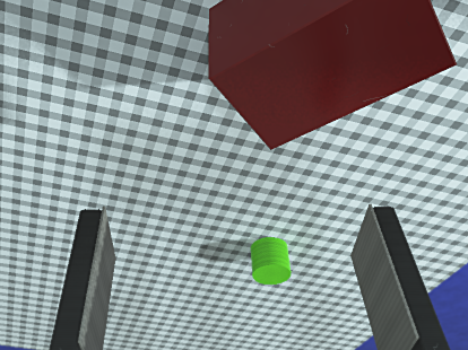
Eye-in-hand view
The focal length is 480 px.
<question>The cap located at (270, 261) - right of the hand or not?</question>
<answer>yes</answer>
<question>Should the hand be moved left or right to match up with the surface at (395, 64)?</question>
<answer>From what I can see, right.</answer>
<question>Forward gap along the gripper's axis between gripper tips and the cap located at (270, 261)? Give it in meters.</question>
<answer>That'd be 0.06 metres.</answer>
<question>The block located at (326, 33) within 0.02 metres of the fingers' ends?</question>
<answer>no</answer>
<question>I want to know the distance between the gripper fingertips and the surface at (207, 82). Give it in meters.</question>
<answer>Roughly 0.07 metres.</answer>
<question>how far forward must the claw go to be level with the surface at (443, 174)
Give it in meters.</question>
<answer>Around 0.07 metres to go.</answer>
<question>Lateral offset direction of the surface at (443, 174) relative to the TCP: left or right?</question>
<answer>Right, as far as I can tell.</answer>
